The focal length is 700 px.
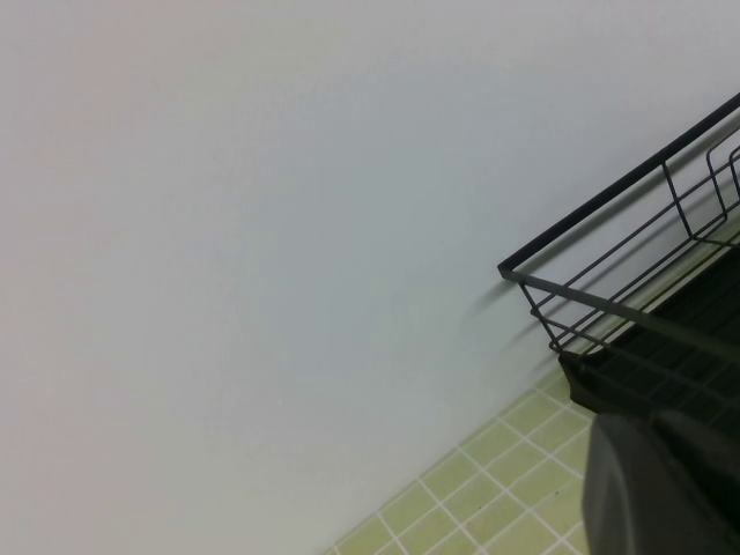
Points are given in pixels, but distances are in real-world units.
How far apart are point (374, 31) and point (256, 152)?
0.122 metres

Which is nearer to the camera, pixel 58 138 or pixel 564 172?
pixel 58 138

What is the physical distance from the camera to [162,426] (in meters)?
0.528

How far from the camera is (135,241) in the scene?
0.479 m

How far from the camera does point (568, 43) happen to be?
0.575 m

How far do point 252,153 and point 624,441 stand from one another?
42.8 centimetres

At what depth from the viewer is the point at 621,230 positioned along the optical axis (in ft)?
2.156

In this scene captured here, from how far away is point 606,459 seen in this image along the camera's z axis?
0.100 meters

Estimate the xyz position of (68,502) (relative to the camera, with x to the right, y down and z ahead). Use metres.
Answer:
(-0.217, 0.158, 0.516)

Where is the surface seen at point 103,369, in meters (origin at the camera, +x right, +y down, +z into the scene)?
(-0.186, 0.059, 0.497)

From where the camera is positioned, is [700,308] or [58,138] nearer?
[58,138]

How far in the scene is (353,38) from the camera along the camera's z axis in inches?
19.72

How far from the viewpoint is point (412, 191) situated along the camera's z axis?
554 millimetres

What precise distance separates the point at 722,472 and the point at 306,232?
1.483ft

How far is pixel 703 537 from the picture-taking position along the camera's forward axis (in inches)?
2.90

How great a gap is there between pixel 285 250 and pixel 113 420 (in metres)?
0.175

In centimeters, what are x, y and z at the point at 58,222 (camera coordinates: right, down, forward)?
(-20.0, -4.2, 45.7)

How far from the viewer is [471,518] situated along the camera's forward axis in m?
0.567

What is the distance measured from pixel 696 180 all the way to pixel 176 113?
19.40 inches

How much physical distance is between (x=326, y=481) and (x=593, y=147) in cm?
37.3

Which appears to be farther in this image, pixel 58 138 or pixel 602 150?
pixel 602 150
